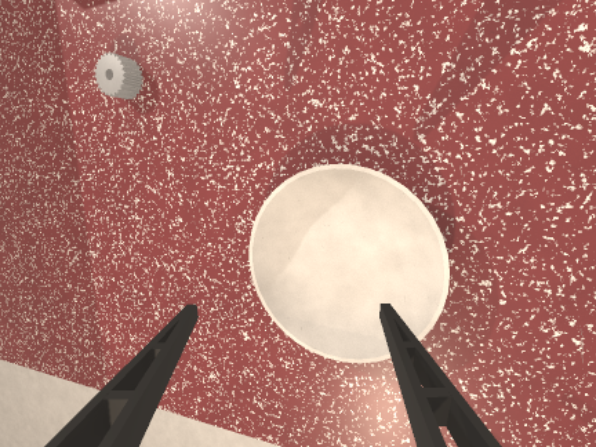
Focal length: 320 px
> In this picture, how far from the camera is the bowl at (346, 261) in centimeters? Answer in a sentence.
That's 23.7 centimeters.
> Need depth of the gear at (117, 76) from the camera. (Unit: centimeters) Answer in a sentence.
It's 26.9 centimeters away.
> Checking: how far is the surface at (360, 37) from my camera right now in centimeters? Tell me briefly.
Depth: 20.6 centimeters.
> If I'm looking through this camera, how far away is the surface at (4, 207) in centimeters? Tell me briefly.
About 39.8 centimeters.
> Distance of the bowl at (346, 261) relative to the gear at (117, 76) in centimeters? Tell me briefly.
roughly 24.4 centimeters
